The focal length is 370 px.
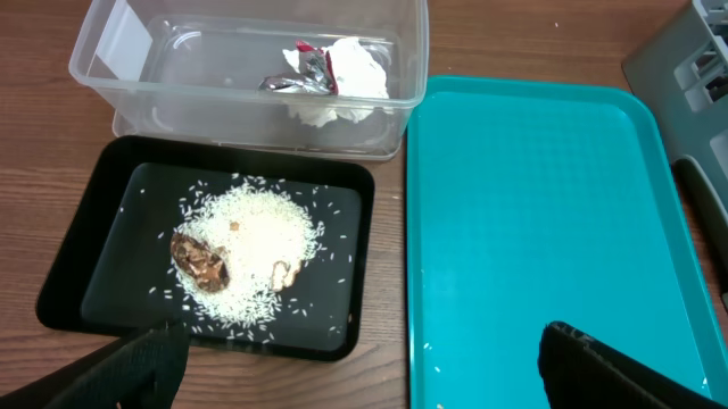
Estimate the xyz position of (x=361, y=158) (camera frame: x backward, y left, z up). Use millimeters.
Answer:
(-412, 5, 52)

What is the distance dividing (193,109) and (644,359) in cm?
49.0

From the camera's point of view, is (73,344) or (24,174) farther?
(24,174)

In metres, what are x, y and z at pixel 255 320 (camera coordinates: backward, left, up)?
(-0.343, 0.103, -0.108)

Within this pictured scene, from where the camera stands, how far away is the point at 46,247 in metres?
0.36

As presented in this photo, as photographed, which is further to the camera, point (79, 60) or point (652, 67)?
point (652, 67)

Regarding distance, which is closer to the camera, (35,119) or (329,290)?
(329,290)

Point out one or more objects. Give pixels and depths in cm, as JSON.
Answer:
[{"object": "black tray", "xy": [108, 267], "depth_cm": 35.2}]

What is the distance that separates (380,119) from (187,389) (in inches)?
11.76

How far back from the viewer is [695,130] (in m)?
0.41

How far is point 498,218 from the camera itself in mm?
399

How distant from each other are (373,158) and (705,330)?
37.2 centimetres

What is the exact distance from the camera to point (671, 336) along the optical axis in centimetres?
36.3

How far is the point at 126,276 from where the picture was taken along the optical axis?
13.79 inches

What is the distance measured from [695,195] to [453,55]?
12.88 inches

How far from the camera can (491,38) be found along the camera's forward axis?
49.7 cm

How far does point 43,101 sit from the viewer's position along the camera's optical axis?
1.378 feet

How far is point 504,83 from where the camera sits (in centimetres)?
45.1
